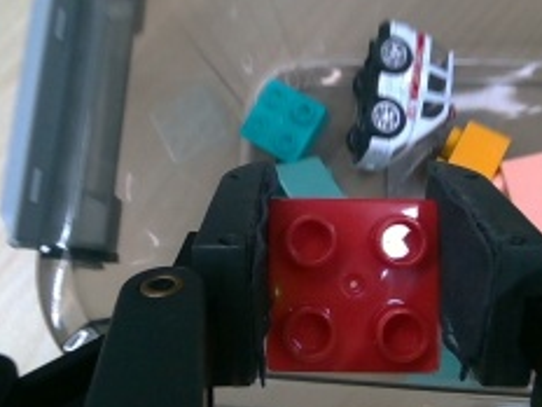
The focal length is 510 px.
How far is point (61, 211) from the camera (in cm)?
13.3
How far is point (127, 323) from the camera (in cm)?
6.4
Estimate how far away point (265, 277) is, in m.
0.09
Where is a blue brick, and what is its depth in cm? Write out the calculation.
Pixel: (286, 118)
Edges: (256, 106), (315, 139)
Span in pixels = sqrt((315 - 256)^2 + (139 - 106)^2) = 68 px
Physical span: about 3.1 cm
Depth = focal length * physical span / span in pixels = 510 * 3.1 / 68 = 23.2 cm
